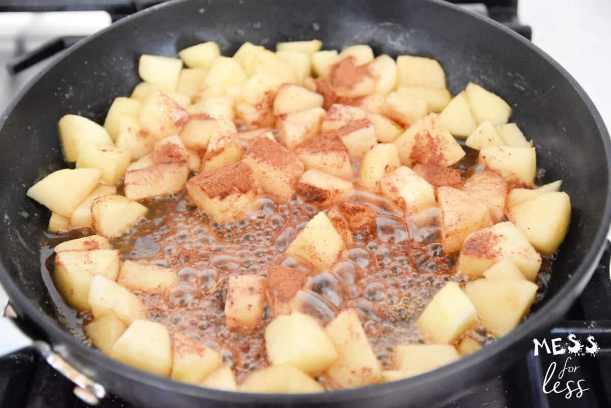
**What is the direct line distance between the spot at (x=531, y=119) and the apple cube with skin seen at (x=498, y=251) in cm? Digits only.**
9.0

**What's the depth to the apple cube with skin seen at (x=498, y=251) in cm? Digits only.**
34.9

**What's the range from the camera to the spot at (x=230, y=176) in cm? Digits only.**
37.8

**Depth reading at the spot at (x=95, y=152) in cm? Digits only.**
39.4

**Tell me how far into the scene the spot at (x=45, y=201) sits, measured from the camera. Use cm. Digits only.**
38.1

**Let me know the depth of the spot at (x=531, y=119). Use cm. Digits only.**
41.1

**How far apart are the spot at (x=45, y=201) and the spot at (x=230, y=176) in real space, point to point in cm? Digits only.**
8.1

